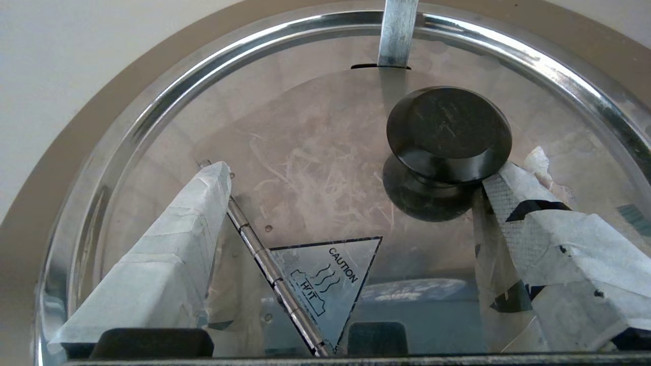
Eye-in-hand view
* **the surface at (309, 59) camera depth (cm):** 16.5
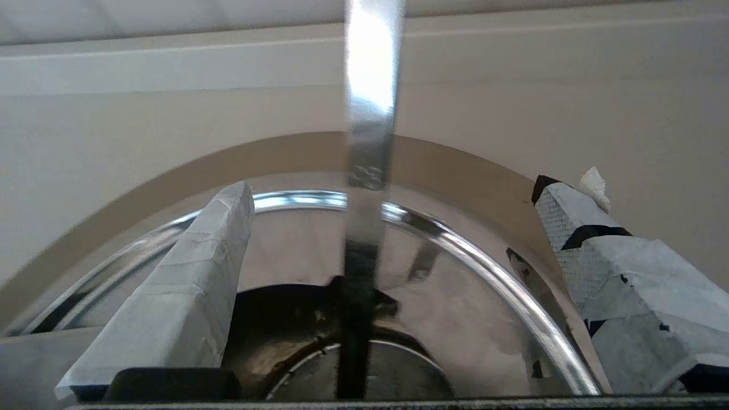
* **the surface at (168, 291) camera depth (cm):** 7.5
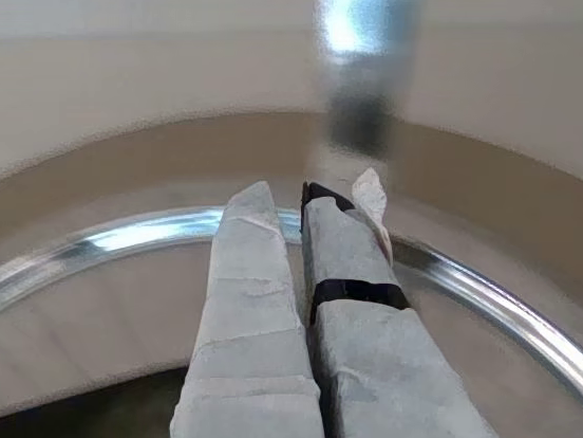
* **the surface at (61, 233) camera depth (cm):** 18.7
